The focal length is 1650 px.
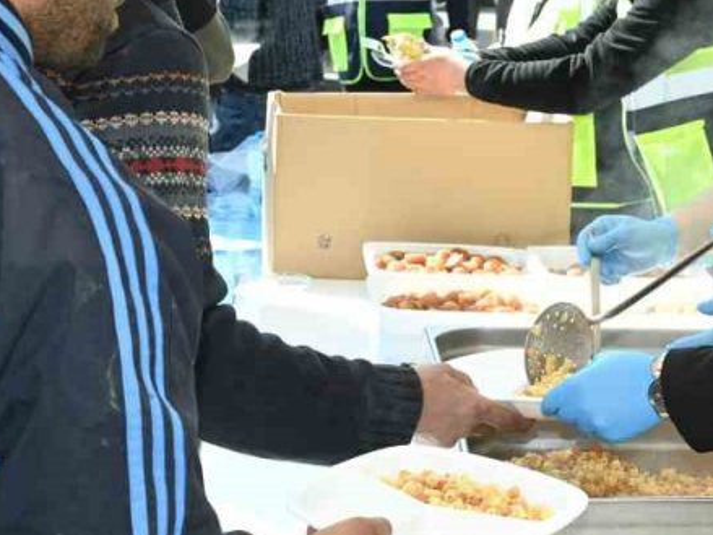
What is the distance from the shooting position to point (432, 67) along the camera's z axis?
147 inches

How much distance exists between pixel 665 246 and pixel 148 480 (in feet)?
5.70

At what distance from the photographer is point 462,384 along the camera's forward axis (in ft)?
6.03

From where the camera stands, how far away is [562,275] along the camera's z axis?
9.70ft

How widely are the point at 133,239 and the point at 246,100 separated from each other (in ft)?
17.1

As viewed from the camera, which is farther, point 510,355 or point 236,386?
point 510,355

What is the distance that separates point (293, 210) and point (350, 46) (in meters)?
3.61

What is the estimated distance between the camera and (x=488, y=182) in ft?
10.6

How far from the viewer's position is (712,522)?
4.87 feet

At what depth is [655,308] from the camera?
9.05ft

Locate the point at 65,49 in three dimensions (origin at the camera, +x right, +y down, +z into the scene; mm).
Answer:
(-208, -158, 1223)

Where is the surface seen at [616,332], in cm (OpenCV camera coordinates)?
(40, 10, 253)

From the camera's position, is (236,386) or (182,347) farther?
(236,386)

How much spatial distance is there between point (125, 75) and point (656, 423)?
26.5 inches

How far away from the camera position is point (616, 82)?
366cm

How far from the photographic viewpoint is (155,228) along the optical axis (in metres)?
1.13

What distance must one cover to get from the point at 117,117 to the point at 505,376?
768mm

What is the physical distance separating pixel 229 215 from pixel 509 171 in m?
2.01

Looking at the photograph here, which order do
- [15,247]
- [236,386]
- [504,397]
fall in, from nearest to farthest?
[15,247], [236,386], [504,397]

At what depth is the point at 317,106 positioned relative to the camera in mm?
3517

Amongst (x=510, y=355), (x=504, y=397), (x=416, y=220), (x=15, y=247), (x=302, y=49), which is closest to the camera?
(x=15, y=247)

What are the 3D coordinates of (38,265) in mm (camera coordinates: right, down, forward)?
(-190, -2, 1029)

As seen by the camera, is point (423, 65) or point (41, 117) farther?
point (423, 65)
